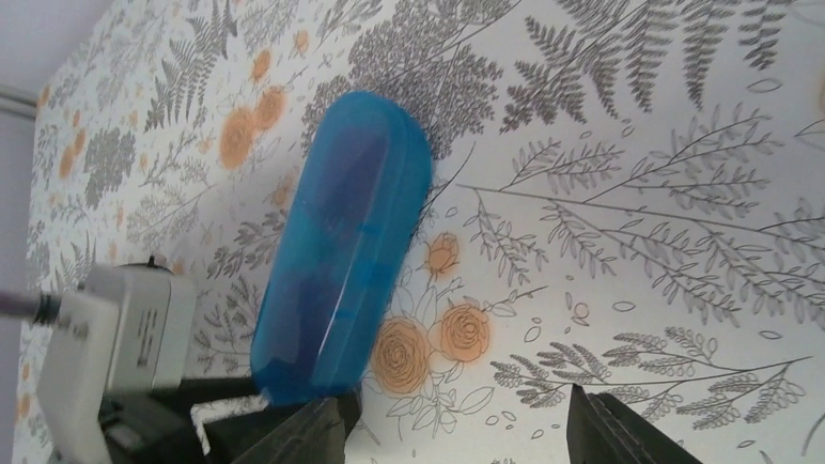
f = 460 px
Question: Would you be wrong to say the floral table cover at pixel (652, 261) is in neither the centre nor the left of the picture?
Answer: no

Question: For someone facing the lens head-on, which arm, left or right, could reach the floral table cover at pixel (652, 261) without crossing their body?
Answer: left

